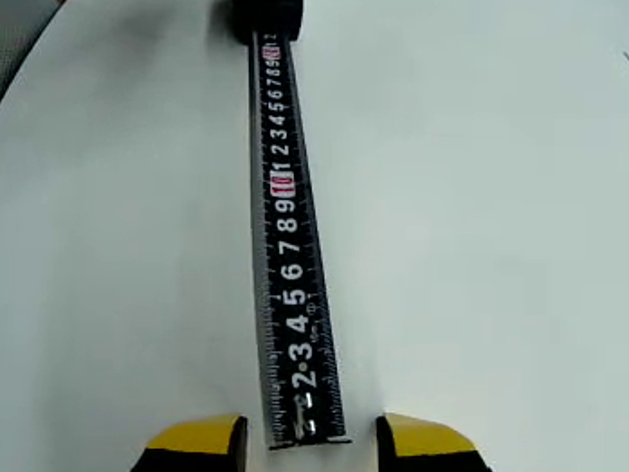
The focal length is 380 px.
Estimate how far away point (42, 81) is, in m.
0.23
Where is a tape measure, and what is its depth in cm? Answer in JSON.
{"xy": [296, 341], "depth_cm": 12.6}
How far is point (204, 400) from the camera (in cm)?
13.2
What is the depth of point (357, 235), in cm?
16.3
